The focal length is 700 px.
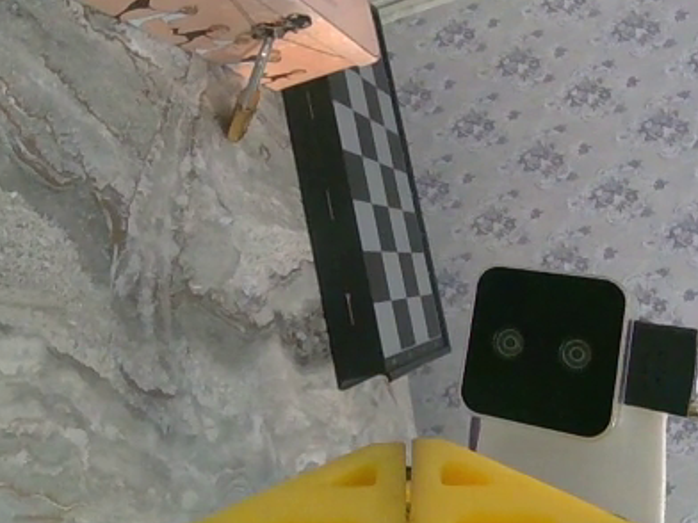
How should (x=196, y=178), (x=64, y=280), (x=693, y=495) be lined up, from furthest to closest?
(x=693, y=495) → (x=196, y=178) → (x=64, y=280)

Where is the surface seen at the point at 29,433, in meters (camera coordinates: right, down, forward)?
(-0.120, 0.064, 0.274)

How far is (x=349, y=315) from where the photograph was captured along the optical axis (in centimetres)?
52.6

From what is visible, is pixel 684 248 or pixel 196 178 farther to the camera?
pixel 684 248

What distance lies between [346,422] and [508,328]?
1.176ft

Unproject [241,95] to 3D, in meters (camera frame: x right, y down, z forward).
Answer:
(-0.067, -0.105, 0.438)

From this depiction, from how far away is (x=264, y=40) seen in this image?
418 millimetres

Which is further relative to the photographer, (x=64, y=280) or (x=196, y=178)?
(x=196, y=178)

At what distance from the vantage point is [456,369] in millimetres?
748

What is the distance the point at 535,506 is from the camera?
72mm

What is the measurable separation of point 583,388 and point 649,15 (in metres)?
0.66

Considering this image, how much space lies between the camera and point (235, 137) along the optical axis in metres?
0.46

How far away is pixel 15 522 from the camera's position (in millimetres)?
261

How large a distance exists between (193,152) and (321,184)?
0.14 m

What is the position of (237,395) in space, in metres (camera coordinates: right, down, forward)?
(-0.063, 0.076, 0.407)

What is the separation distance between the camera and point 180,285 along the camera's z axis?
1.247ft

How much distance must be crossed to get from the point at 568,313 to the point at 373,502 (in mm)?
123

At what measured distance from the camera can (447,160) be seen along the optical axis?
78.9 cm

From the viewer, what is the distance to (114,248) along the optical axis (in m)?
0.34

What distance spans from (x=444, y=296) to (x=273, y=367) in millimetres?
357

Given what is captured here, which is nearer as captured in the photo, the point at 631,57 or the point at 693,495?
the point at 693,495

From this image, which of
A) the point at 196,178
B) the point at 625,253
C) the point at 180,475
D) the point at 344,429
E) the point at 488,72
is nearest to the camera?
the point at 180,475

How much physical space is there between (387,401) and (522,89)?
0.38 metres
